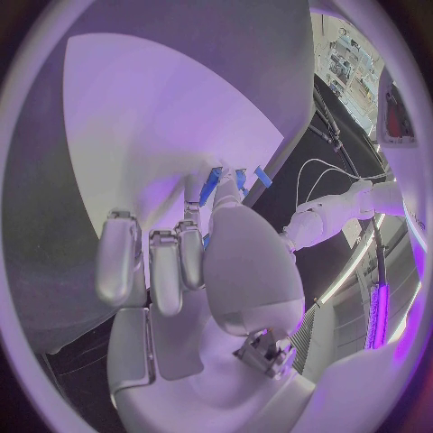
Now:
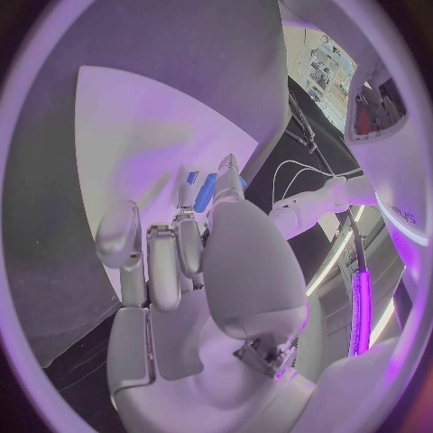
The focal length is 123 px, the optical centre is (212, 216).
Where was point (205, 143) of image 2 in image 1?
[228, 132]
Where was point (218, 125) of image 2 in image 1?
[243, 111]
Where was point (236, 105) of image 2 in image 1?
[263, 90]
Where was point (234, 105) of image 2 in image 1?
[261, 89]
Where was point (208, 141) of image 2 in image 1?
[232, 129]
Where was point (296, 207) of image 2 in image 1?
[321, 211]
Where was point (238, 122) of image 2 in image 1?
[264, 110]
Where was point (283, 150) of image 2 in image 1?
[307, 147]
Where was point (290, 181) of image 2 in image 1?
[314, 182]
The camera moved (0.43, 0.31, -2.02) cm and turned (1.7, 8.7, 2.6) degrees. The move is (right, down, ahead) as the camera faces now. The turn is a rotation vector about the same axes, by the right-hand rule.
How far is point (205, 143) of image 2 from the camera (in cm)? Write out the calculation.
In image 1: (228, 132)
Lens distortion: too large to triangulate
Depth ≈ 14.3 cm
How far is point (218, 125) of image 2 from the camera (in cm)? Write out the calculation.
In image 1: (243, 111)
Lens distortion: too large to triangulate
Depth ≈ 13.8 cm
